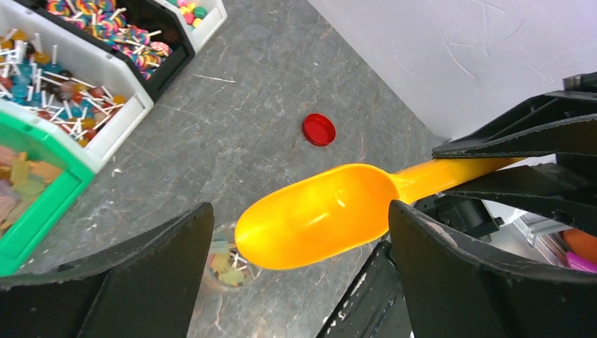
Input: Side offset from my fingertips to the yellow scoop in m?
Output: 0.016 to the right
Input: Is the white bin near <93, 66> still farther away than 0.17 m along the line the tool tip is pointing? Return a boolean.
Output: True
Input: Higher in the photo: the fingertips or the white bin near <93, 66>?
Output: The white bin near <93, 66>
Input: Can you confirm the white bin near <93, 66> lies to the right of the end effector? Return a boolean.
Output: False
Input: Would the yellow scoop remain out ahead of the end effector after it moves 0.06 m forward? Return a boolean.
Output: False
